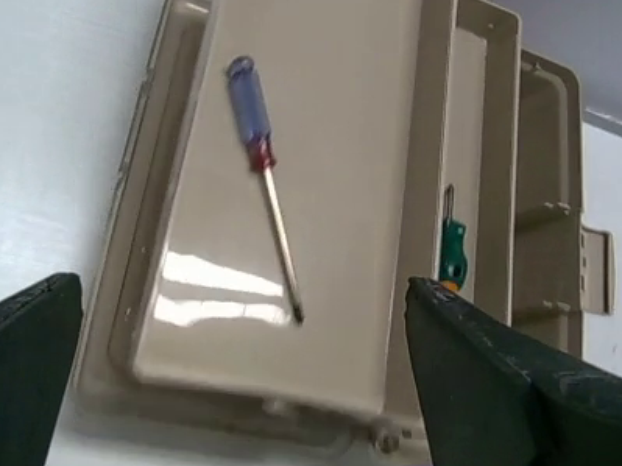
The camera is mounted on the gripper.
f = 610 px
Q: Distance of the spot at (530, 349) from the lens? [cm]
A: Around 9.9 cm
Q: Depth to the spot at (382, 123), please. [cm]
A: Around 43.5 cm
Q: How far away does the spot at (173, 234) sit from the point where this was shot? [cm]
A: Around 35.3 cm
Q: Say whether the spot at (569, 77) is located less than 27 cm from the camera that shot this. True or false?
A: False
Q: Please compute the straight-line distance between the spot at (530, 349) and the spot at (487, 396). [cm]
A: Around 1.0 cm
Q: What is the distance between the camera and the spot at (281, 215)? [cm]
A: Around 38.2 cm
